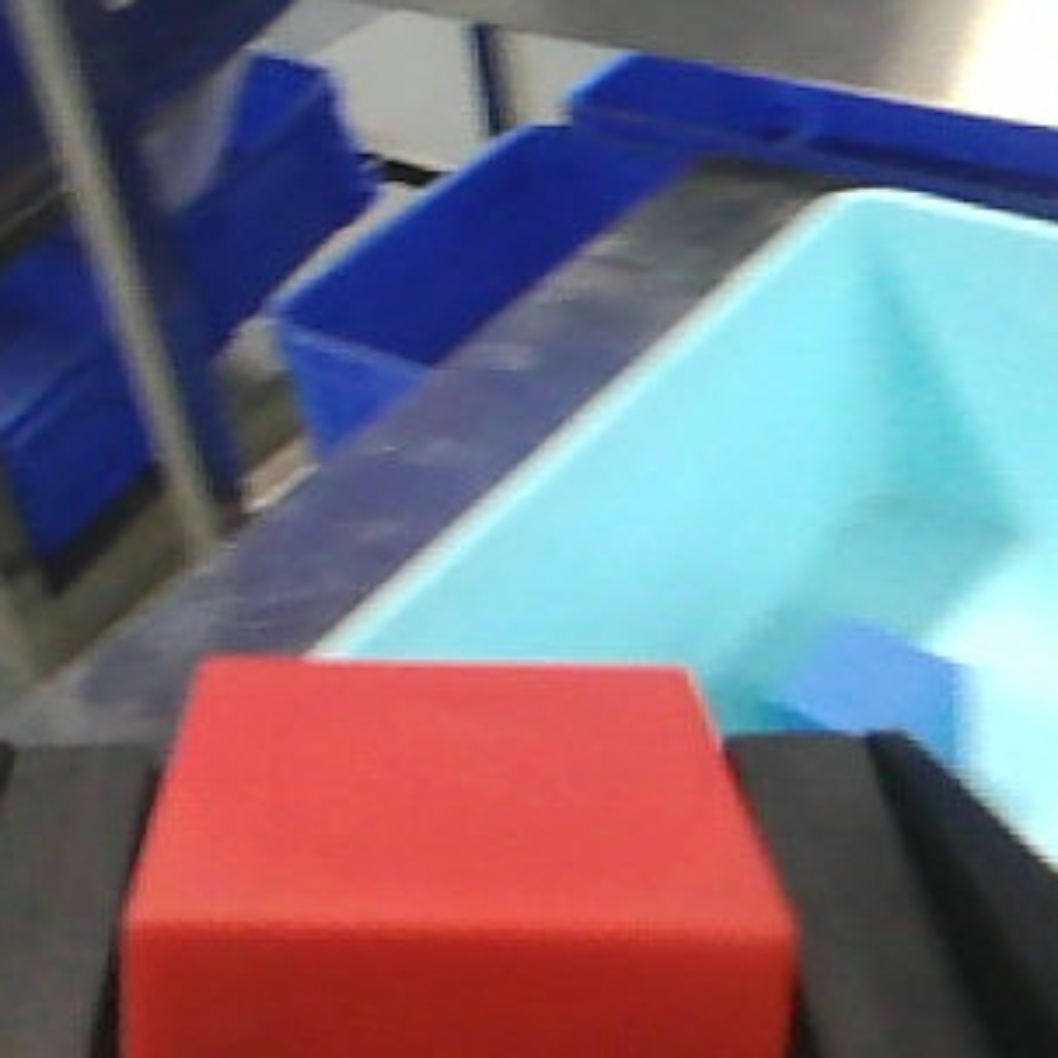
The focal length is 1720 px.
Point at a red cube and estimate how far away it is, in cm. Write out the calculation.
Pixel: (455, 920)
Edge pixels: (120, 968), (797, 968)
Size in pixels = 797 - 120 = 677 px
Actual size ≈ 3.3 cm
Depth = focal length * actual size / size in pixels = 1720 * 3.3 / 677 = 8.4 cm
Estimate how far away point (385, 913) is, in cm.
8.4
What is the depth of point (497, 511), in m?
0.38
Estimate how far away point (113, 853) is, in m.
0.10
